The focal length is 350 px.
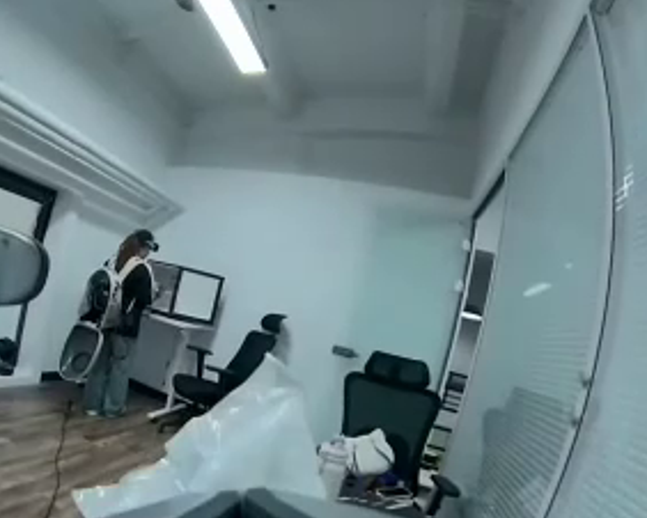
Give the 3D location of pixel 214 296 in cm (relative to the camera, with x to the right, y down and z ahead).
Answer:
(-94.5, 32.0, 290.8)

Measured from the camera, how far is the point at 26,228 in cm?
236.3

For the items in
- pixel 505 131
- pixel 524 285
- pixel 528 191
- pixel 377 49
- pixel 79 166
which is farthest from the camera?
pixel 377 49

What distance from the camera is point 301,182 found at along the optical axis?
3289mm

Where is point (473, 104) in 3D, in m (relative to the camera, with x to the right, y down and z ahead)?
(1.444, -1.467, 3.229)

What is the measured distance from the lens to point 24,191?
2.288 meters

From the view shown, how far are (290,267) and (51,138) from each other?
218.8cm

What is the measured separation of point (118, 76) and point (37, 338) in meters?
2.565

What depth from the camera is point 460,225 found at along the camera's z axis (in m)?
2.940

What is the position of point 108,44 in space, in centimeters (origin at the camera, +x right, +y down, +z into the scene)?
(-180.5, -205.1, 257.2)

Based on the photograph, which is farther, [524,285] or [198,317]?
[198,317]

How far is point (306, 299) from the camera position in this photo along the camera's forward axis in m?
2.989

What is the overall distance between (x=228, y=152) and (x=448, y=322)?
2671 mm

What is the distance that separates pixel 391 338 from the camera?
2794mm

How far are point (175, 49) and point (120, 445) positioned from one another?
348.1 cm

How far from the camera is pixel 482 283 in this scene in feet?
9.086

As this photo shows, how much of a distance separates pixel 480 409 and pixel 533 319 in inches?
20.03

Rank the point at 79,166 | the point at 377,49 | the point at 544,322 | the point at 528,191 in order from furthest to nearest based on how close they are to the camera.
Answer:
the point at 377,49, the point at 79,166, the point at 528,191, the point at 544,322

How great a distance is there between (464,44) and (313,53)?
126.6 cm

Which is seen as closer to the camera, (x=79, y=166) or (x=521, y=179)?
(x=521, y=179)

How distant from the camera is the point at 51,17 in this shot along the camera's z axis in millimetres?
1973

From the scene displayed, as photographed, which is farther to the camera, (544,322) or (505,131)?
(505,131)

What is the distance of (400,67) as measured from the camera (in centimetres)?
304.9
